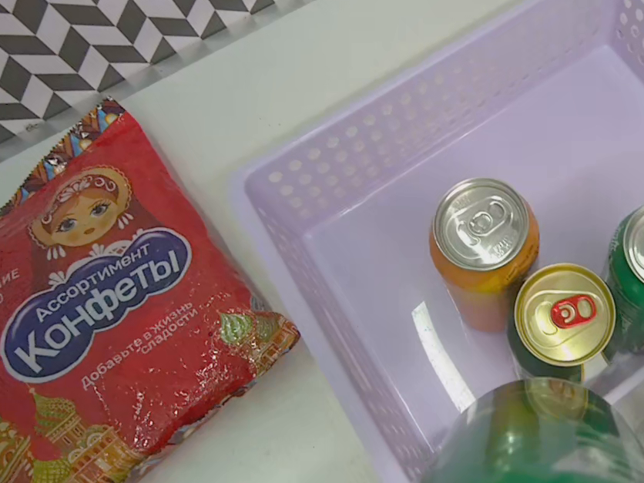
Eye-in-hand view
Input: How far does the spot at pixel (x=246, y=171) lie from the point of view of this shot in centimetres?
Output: 38.7 centimetres
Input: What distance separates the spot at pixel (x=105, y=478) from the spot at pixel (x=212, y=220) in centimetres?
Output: 18.6 centimetres
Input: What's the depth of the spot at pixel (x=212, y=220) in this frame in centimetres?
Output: 47.7 centimetres
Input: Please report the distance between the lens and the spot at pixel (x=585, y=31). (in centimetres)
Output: 41.7 centimetres
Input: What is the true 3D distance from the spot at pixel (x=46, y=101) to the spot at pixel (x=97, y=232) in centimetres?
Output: 18.2 centimetres
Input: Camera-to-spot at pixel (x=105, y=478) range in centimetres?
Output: 39.2 centimetres
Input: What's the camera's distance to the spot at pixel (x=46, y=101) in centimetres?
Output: 57.8 centimetres
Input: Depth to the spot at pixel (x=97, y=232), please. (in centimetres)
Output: 45.0 centimetres
